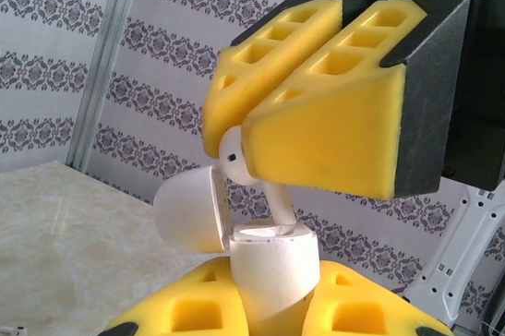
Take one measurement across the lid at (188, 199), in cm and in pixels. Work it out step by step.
Physical span ≈ 1.9 cm
Edge pixels: (184, 171), (198, 252)
Span in pixels = √((198 − 184)² + (252 − 171)²) = 82 px
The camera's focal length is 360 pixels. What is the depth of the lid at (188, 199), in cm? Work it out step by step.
Distance = focal length × physical span / span in pixels = 360 × 1.9 / 82 = 8.3 cm
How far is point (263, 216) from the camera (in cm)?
84.2
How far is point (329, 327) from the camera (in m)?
0.065
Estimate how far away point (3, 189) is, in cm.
65.5
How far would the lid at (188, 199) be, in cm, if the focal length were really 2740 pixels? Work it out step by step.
Distance = focal length × physical span / span in pixels = 2740 × 1.9 / 82 = 63.5 cm
